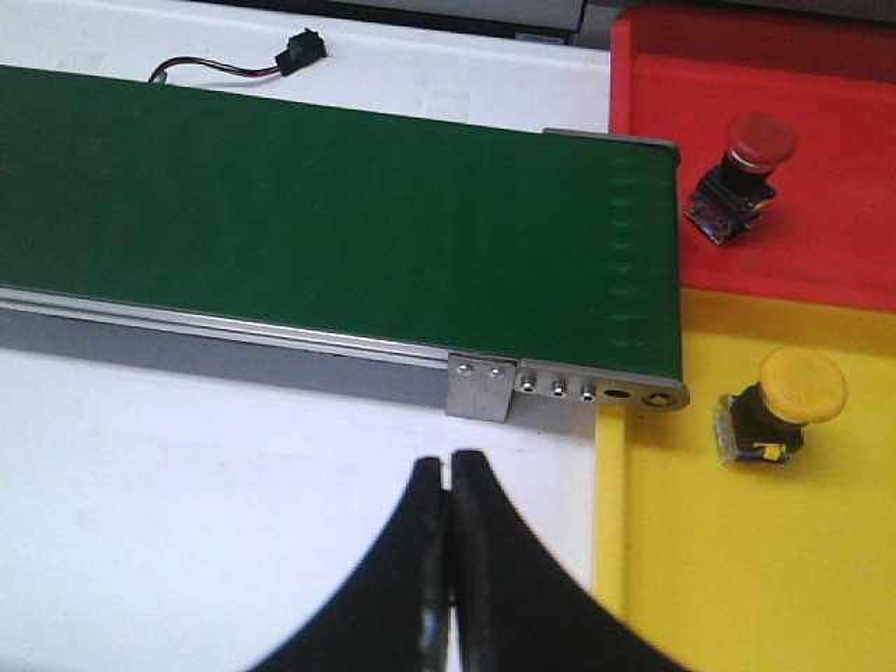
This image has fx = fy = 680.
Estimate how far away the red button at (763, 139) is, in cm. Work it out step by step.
Physical span: about 3.7 cm
Endpoints: (731, 123), (791, 153)
Span in pixels = sqrt((791 - 731)^2 + (153 - 123)^2) = 67 px
Distance from the camera = focal length * physical span / span in pixels = 680 * 3.7 / 67 = 37.6 cm
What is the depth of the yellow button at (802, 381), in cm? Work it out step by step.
Physical span: about 3.6 cm
Endpoints: (802, 349), (802, 423)
Span in pixels = 423 - 349 = 74 px
Distance from the camera = focal length * physical span / span in pixels = 680 * 3.6 / 74 = 33.1 cm
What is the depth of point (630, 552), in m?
0.341
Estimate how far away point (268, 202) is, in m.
0.371
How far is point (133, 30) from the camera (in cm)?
56.0
